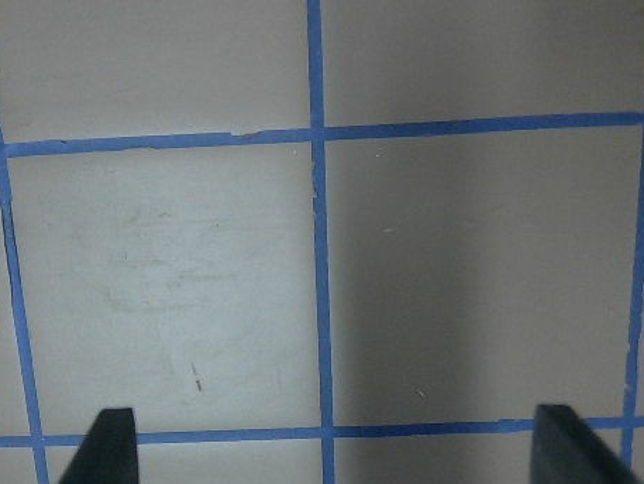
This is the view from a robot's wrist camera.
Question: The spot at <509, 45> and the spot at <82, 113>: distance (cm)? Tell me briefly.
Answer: The vector from the spot at <509, 45> to the spot at <82, 113> has a length of 31.1cm.

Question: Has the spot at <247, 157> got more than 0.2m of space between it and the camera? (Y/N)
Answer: Y

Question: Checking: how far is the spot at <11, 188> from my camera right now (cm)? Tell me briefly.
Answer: Along the camera's viewing axis, the spot at <11, 188> is 48.6cm out.

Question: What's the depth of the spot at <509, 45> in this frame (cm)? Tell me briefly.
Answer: The distance between the lens and the spot at <509, 45> is 47.6cm.

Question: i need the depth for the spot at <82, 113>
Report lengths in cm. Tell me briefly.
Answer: The spot at <82, 113> lies at roughly 47.7cm from the camera.

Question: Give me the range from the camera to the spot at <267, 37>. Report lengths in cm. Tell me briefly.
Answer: The spot at <267, 37> has a depth from the camera of 47.0cm.

